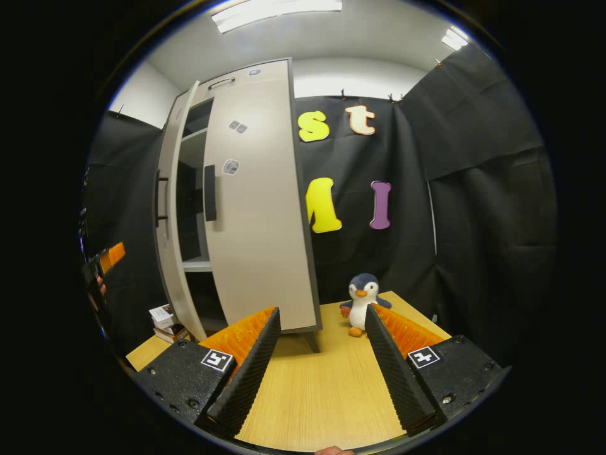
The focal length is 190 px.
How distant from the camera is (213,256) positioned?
1.254 feet

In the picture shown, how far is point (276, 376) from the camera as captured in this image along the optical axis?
29.7cm

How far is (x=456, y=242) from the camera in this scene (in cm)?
72.3

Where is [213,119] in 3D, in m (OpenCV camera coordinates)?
(-0.249, -0.339, 0.377)

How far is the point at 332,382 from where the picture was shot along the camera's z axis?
0.862 feet

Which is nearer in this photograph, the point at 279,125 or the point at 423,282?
the point at 279,125

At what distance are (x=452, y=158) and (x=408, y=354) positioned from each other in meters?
0.994

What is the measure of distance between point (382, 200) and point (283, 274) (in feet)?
2.358

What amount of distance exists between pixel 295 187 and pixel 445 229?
869 millimetres

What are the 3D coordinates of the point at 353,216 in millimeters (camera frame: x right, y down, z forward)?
(239, -62, 886)

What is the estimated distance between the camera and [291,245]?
388mm

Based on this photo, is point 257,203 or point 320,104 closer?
point 257,203

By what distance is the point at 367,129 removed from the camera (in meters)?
0.859

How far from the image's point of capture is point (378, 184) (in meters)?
0.883

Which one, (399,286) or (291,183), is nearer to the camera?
(291,183)

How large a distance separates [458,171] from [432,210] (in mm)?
333

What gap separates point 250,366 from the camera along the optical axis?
0.219ft
